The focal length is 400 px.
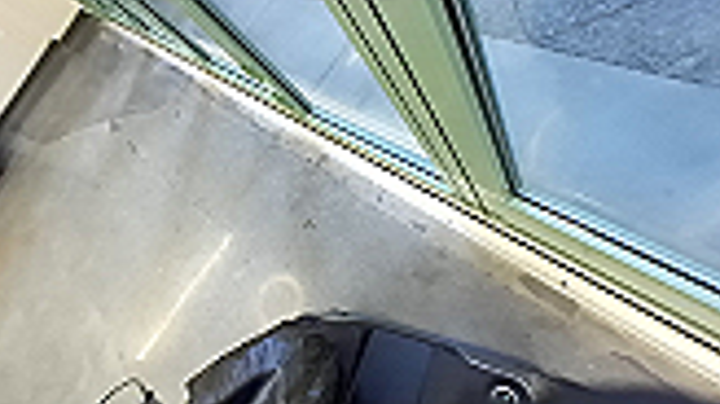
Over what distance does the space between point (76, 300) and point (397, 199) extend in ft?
5.909

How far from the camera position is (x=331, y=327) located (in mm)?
1092

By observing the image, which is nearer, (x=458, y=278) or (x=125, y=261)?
(x=458, y=278)

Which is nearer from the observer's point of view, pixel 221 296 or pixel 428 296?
pixel 428 296

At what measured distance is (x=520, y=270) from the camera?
1113 millimetres

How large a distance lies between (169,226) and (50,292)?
0.917m

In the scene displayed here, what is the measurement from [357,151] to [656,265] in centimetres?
99.8

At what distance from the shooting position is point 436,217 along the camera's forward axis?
50.68 inches

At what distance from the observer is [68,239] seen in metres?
2.287

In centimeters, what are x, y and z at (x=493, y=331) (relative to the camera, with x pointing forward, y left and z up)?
(108.7, -36.5, -35.5)

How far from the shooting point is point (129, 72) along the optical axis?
8.951ft

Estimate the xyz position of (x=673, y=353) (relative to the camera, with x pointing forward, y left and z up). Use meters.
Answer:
(0.906, -0.712, -0.345)

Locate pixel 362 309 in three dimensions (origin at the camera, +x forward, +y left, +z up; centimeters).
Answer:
(129.0, -0.6, -35.1)

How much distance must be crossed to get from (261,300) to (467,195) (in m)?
0.873

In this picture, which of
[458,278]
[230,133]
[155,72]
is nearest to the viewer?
[458,278]

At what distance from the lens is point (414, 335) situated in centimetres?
102.4

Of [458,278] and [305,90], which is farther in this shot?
[305,90]

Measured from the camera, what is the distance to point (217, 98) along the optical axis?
2.115 metres

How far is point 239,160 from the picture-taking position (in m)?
1.850

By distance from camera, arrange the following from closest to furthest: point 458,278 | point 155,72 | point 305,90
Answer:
point 458,278 → point 305,90 → point 155,72

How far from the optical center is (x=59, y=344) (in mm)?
1954

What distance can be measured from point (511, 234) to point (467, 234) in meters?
0.127

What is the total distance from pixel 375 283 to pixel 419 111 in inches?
27.88
